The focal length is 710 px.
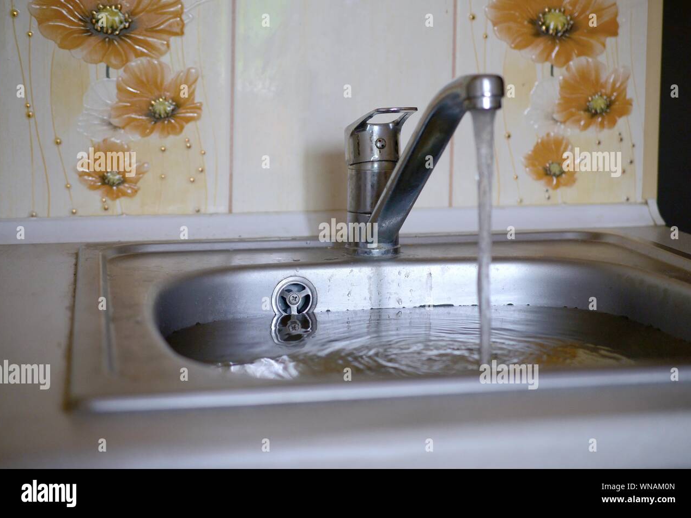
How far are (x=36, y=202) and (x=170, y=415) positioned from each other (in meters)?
0.69

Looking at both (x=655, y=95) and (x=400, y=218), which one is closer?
(x=400, y=218)

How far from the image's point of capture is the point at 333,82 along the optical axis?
1.07 metres

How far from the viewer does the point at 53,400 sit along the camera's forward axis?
17.6 inches

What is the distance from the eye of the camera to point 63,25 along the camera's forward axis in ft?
3.24

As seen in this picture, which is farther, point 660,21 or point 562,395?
point 660,21

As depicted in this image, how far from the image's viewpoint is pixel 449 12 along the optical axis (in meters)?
1.09

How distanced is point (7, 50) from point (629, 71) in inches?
37.0

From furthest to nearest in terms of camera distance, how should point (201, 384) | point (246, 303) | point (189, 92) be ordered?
point (189, 92) → point (246, 303) → point (201, 384)

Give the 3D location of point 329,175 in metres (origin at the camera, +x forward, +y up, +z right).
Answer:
(1.09, 0.13, -0.02)

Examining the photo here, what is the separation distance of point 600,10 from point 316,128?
49cm

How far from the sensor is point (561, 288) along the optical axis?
0.92m

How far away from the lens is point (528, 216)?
3.75ft

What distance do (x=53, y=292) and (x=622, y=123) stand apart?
899 millimetres

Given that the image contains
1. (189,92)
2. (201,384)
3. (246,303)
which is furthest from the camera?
(189,92)

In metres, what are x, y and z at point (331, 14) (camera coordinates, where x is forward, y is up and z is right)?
(1.06, 0.36, -0.02)

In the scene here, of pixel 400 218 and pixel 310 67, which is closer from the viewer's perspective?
pixel 400 218

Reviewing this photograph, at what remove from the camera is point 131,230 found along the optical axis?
103 cm

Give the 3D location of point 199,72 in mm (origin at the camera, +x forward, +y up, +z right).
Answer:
(1031, 272, -212)

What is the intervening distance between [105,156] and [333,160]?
33 cm

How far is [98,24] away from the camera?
1.00 m

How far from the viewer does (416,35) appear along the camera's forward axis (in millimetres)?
1086
